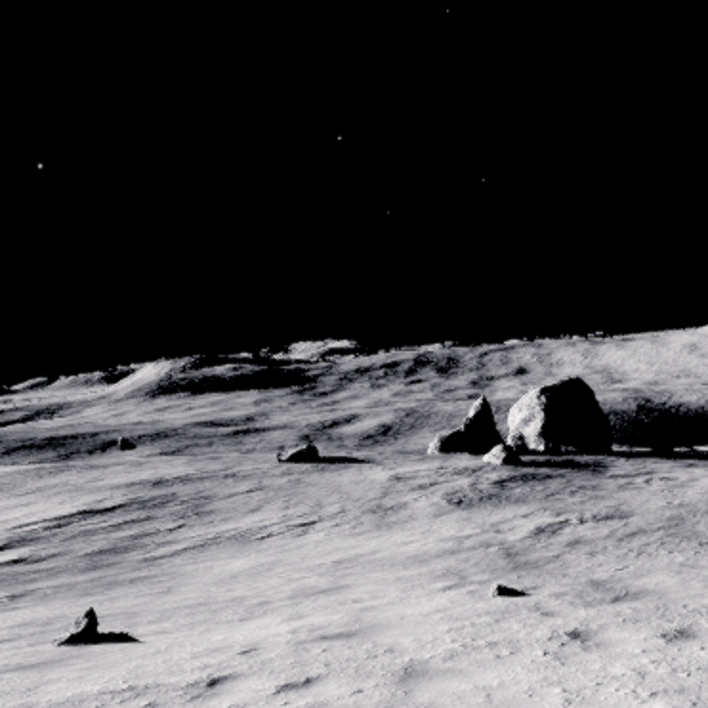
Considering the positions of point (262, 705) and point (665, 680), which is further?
point (262, 705)

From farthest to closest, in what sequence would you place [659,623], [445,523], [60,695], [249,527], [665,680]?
[249,527], [445,523], [659,623], [60,695], [665,680]

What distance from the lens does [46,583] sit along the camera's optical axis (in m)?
16.5

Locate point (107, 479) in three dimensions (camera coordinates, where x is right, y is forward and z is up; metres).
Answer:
(-17.39, 42.54, -9.07)

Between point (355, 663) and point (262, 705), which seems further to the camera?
point (355, 663)

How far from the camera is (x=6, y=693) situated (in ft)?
22.1

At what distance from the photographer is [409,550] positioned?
16.9 m

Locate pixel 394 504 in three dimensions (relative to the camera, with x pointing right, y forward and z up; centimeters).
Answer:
(165, 2610, -652)

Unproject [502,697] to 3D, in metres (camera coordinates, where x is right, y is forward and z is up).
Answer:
(1.25, 5.28, -2.94)

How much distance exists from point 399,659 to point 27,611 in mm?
9927

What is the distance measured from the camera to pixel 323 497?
2926 cm

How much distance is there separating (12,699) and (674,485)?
84.0ft

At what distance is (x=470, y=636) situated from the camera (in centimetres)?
772

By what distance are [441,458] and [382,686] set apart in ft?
128

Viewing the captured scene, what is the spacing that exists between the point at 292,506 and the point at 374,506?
12.8 feet

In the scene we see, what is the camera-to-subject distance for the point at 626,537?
15.8 m

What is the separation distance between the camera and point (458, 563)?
1444 centimetres

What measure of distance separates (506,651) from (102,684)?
15.0 ft

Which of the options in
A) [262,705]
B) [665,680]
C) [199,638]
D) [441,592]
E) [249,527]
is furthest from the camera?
[249,527]

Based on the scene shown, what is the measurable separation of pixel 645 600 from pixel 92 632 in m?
8.43

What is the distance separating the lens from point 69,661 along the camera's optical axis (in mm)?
8219

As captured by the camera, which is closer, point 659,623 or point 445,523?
point 659,623

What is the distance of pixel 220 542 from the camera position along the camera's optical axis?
2133cm
